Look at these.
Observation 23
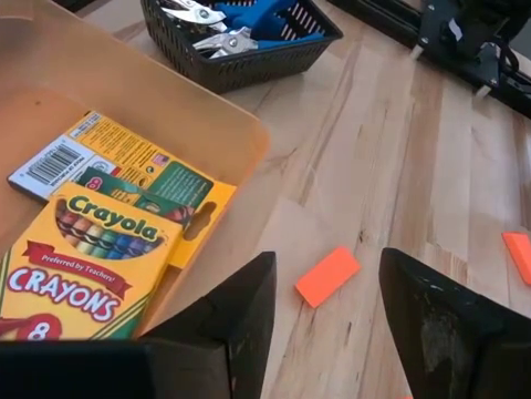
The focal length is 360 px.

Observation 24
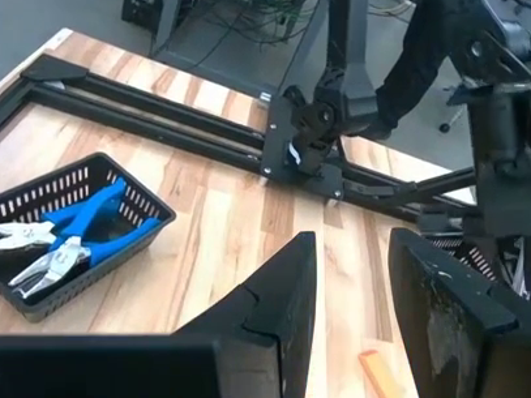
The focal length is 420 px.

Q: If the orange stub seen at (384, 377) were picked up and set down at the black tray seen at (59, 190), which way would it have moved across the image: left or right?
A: left
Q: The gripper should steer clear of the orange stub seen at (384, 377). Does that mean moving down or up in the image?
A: up
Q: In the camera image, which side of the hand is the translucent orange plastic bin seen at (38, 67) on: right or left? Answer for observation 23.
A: left
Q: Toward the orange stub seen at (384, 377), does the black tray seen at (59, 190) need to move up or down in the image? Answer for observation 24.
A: down
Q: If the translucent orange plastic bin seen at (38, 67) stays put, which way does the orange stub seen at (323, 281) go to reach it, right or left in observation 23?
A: left
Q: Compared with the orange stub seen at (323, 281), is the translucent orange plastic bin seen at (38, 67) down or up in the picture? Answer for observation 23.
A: up
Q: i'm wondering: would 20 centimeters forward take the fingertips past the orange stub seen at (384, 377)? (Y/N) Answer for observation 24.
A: N
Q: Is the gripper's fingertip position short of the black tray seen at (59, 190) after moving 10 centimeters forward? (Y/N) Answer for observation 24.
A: Y
